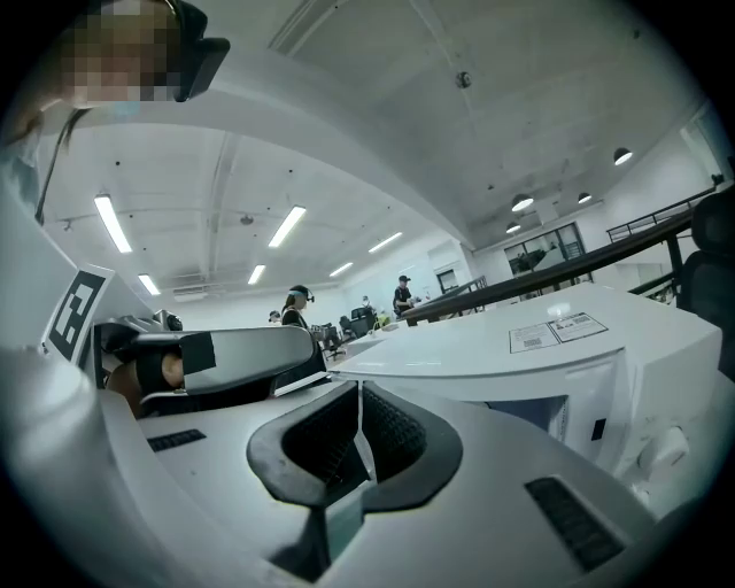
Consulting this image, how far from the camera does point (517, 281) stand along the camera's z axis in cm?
62.5

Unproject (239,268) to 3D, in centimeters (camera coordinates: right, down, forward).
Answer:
(-366.5, -72.9, 432.7)

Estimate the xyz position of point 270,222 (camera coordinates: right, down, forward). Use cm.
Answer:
(-203.1, -150.6, 324.5)

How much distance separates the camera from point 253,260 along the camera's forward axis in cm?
425.7

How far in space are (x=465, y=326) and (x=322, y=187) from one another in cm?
347.4

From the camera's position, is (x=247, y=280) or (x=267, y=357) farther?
(x=247, y=280)

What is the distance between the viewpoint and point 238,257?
3878mm

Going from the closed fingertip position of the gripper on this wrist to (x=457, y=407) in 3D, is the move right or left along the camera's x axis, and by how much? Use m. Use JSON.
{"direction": "right", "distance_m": 0.050}

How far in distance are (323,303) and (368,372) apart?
5.29m

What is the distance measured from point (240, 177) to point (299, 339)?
10.542ft

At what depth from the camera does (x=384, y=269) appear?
5.37 metres

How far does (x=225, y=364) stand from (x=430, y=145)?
3.31 m

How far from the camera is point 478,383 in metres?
0.12

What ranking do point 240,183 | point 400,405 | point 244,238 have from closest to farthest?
1. point 400,405
2. point 240,183
3. point 244,238

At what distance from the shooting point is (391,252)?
5439mm

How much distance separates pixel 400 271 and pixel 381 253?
2.982 ft

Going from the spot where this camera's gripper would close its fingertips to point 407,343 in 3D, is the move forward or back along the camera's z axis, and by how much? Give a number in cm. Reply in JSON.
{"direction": "forward", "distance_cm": 19.1}

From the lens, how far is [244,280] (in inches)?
177.63

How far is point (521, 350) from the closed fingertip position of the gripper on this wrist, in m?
0.14

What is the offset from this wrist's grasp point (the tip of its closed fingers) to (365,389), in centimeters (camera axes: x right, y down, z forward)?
(0.6, 0.5, -1.0)

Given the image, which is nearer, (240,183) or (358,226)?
(240,183)

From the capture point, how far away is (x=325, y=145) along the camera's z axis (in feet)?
2.95

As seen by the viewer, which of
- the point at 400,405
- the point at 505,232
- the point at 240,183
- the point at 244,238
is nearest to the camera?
the point at 400,405

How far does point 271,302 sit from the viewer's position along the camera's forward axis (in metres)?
5.05

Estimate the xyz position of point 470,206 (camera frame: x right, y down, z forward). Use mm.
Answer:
(2708, -2285, 3869)

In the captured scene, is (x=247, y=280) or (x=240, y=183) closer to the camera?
(x=240, y=183)

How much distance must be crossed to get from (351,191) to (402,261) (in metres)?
2.66
